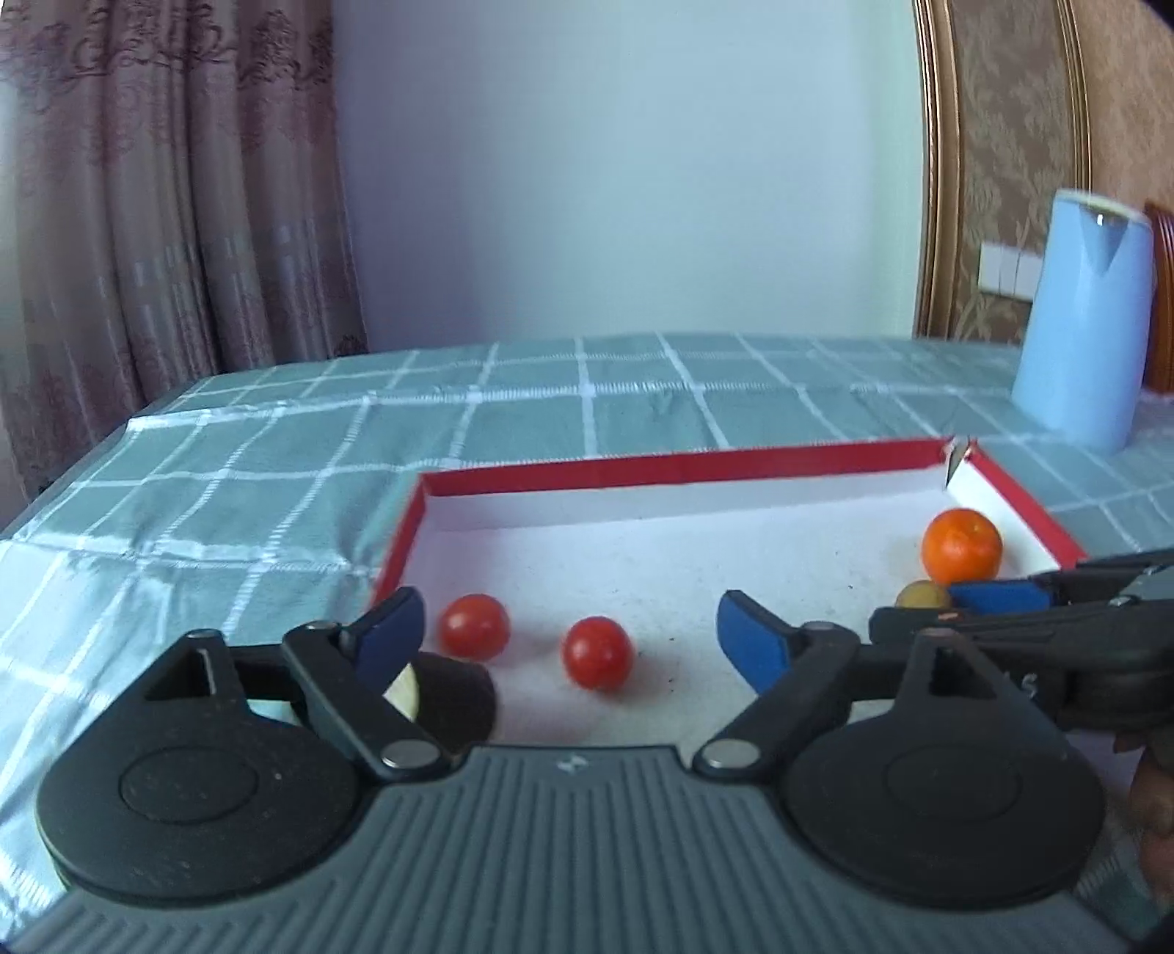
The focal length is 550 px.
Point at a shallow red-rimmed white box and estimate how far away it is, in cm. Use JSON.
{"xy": [637, 541], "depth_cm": 26.8}
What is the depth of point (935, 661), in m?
0.078
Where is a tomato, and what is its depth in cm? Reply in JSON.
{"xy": [596, 647], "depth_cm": 18.4}
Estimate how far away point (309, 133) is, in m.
0.972
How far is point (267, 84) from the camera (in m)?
0.795
